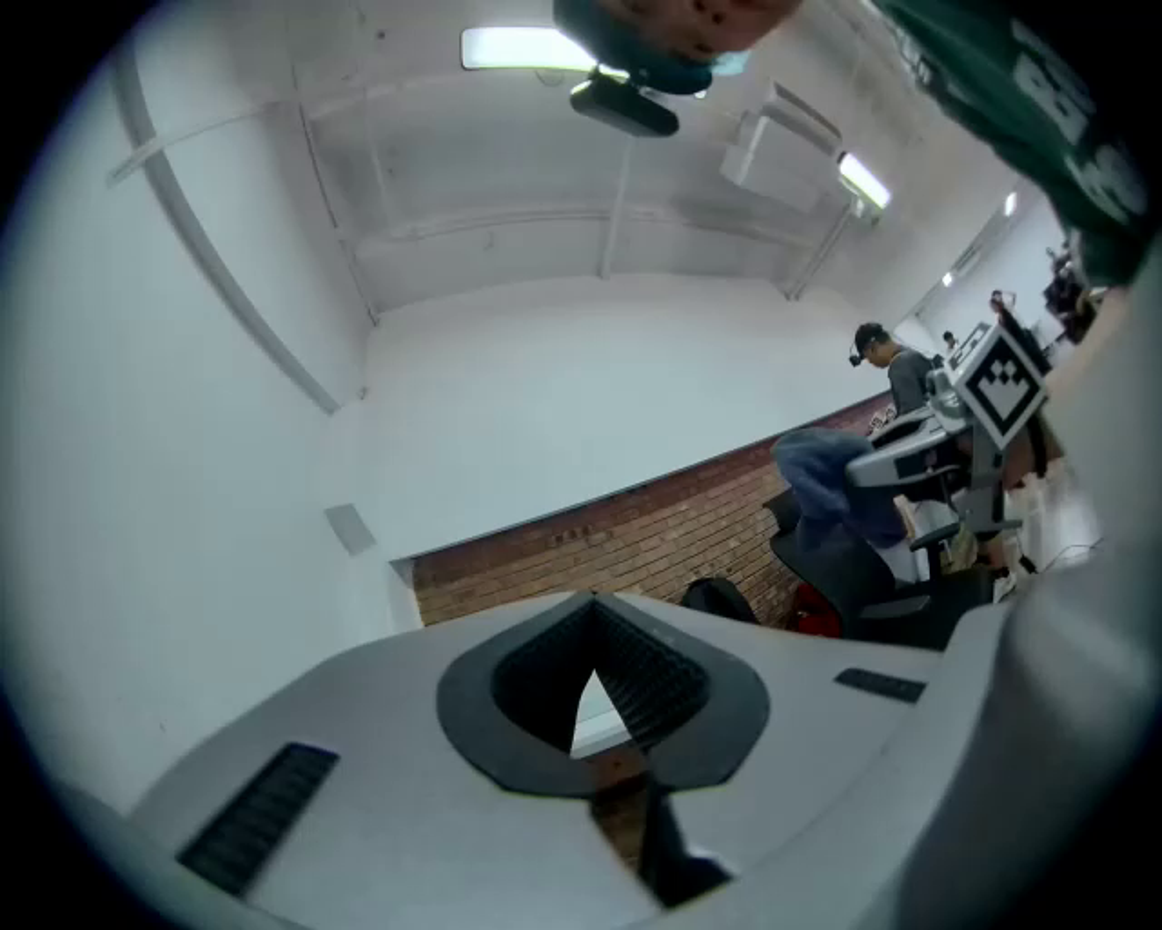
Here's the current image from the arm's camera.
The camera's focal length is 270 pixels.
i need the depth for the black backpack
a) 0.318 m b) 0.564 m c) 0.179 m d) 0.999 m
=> d
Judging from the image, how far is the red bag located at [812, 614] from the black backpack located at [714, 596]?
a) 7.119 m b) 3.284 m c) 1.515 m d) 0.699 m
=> d
